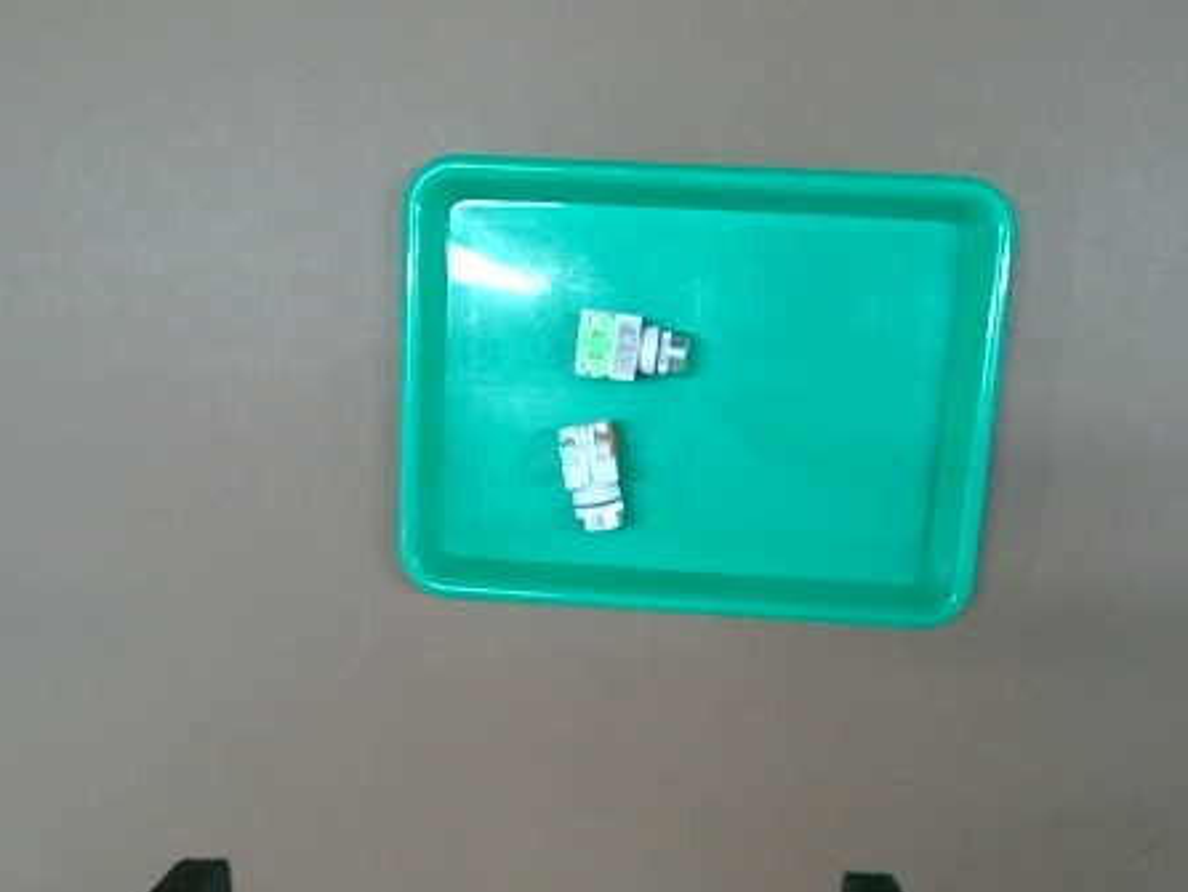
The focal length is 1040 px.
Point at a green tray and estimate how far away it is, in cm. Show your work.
Position in the image: (803, 475)
Opposite edges: (404, 378), (994, 404)
Span in pixels = √((994 − 404)² + (404 − 378)²) = 591 px
Actual span ≈ 33.7 cm
Distance from the camera = focal length × actual span ÷ span in pixels = 1040 × 33.7 ÷ 591 = 59.3 cm
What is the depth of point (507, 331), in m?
0.611
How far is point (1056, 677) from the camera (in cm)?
63.2
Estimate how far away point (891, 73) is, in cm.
57.1
